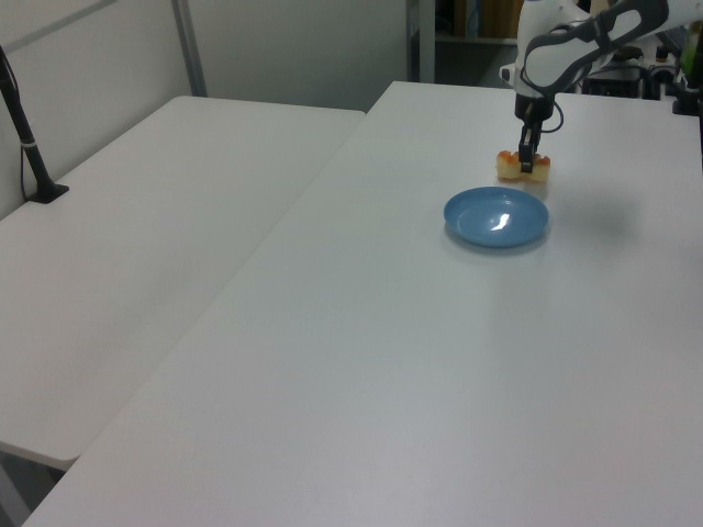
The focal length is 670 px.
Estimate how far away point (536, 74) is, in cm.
113.5
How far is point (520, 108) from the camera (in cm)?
131.3
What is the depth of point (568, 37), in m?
1.082
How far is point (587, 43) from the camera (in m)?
1.063
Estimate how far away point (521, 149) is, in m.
1.334
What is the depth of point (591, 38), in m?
1.055
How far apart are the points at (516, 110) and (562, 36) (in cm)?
24.3
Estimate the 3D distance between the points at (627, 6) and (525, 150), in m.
0.379
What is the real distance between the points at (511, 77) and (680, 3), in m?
0.374
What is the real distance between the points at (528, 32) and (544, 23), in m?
0.031
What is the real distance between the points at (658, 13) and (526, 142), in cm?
37.7
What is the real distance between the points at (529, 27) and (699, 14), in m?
0.298
